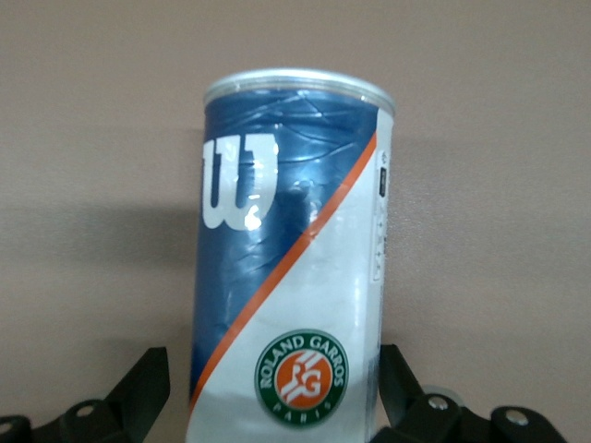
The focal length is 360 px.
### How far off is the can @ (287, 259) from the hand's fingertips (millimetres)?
73 millimetres

